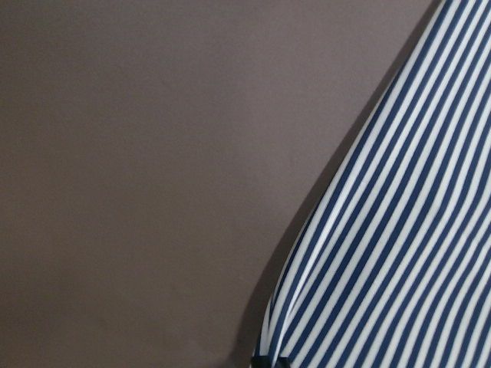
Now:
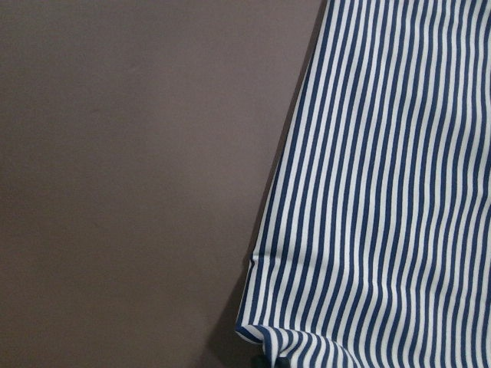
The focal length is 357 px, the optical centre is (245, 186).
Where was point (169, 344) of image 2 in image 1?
[207, 245]
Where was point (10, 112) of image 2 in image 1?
out of view
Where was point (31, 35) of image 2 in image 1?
out of view
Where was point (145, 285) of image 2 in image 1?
[197, 169]
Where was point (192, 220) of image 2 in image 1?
[273, 110]
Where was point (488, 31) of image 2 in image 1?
out of view
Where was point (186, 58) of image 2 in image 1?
out of view
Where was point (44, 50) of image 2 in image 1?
out of view
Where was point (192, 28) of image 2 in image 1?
out of view
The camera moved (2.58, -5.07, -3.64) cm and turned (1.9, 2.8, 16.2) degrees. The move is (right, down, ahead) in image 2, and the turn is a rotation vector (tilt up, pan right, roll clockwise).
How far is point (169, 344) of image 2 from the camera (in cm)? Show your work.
Same point in image 1: (207, 245)
Lens distortion: small
Corrected for the turn = (207, 245) rotated by (-1.9, -2.8, -16.2) degrees = (209, 268)
Parallax in y = 268 − 344 = -76 px
Pixels from centre = 268 − 186 = 82 px
Depth = (focal length × move down − pixels from centre × move ahead) ÷ parallax = (357 × (-5.07) − 82 × (-3.64)) ÷ (-76) = (-1809.99 − (-298.48)) ÷ (-76) = -1511.51 ÷ (-76) = 19.9 cm
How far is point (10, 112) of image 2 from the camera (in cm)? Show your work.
Same point in image 1: out of view, so can't triangulate
Estimated depth ≈ 20.6 cm
